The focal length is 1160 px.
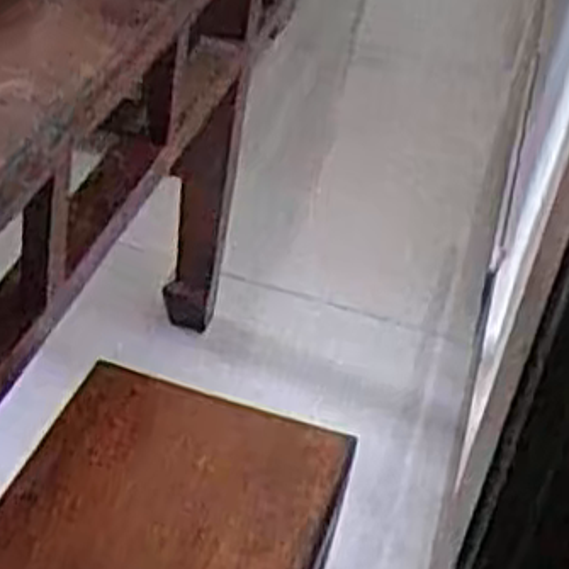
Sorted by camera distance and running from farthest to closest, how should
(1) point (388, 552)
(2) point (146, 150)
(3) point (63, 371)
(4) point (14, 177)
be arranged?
1. (3) point (63, 371)
2. (1) point (388, 552)
3. (2) point (146, 150)
4. (4) point (14, 177)

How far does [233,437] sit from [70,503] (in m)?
0.115

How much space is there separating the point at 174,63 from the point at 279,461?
1.102 ft

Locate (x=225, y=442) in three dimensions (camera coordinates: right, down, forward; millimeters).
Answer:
(-38, 100, 736)

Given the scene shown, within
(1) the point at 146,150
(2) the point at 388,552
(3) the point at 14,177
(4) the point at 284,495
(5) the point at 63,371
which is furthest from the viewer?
(5) the point at 63,371

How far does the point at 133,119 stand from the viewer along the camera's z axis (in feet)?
3.049

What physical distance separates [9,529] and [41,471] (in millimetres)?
45

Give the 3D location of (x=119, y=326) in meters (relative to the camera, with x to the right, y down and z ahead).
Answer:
(-0.184, 0.048, 1.283)

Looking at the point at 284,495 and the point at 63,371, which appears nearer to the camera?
the point at 284,495

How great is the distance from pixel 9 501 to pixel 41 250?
184 mm

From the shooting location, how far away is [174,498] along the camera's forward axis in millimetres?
715

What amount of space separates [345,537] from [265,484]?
0.465 metres

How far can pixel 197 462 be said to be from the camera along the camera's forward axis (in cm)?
72.9

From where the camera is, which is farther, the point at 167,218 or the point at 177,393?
the point at 167,218

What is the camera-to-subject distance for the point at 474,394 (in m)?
1.127

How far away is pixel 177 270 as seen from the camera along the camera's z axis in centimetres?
132.4

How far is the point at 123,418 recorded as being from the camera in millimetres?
761

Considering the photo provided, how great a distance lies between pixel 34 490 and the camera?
760 mm

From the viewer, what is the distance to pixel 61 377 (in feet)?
4.234

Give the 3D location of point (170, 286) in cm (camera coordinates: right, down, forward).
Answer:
(-12.7, 0.2, 128.9)

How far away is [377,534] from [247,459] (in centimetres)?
47.7

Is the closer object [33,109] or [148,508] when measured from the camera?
[33,109]

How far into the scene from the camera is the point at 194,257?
1.359 m
